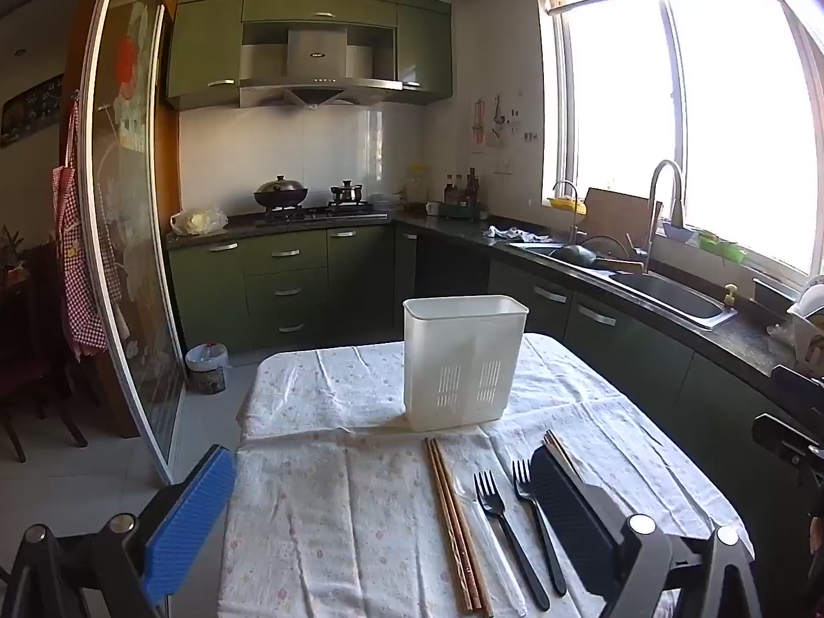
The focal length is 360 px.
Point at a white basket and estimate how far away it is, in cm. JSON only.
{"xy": [460, 343], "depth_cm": 39.6}
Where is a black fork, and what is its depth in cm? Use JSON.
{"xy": [521, 471], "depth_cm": 37.1}
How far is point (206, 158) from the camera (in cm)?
187.7
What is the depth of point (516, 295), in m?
1.141
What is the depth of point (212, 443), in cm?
142.4
